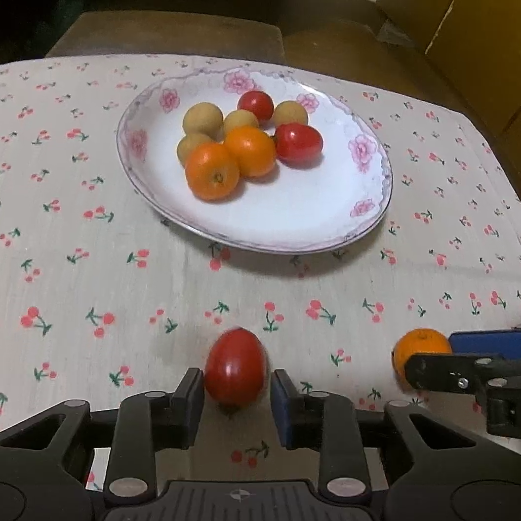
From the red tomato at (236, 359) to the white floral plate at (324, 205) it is 134 mm.
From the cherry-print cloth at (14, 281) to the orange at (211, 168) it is 132 mm.
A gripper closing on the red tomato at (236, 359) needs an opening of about 27 mm.
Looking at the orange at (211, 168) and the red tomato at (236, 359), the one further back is the orange.
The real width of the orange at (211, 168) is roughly 32 mm.
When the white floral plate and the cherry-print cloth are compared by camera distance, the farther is the white floral plate.
